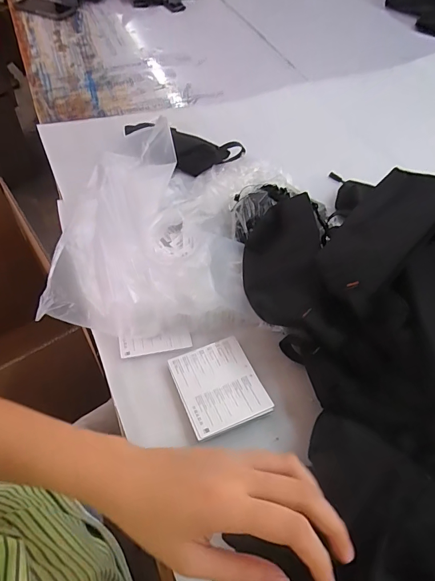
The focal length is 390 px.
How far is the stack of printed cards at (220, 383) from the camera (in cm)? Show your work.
Endpoints: (202, 346), (235, 427)
Physical size ≈ 10.0 cm
Size in pixels = √((235 - 202)² + (427 - 346)²) = 87 px
Distance from the camera = focal length · physical size / size in pixels = 390 · 10.0 / 87 = 44.8 cm
